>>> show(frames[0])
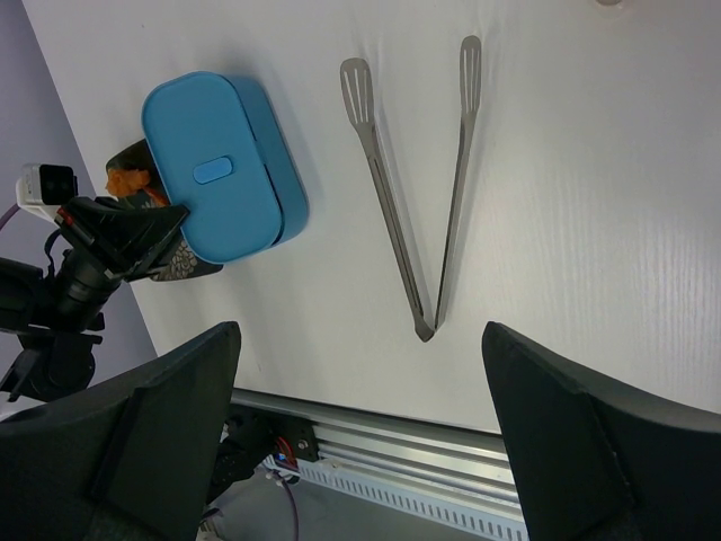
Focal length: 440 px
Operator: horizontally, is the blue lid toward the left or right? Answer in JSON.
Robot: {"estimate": "left"}
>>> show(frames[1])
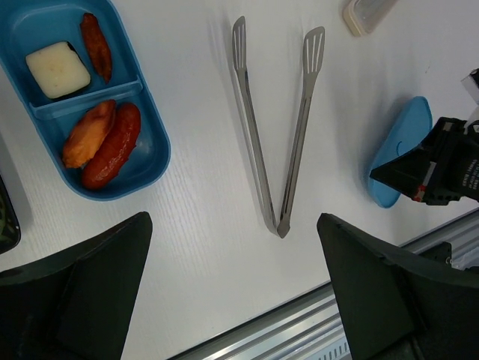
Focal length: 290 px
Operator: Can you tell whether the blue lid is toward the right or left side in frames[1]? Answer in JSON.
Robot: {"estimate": "right"}
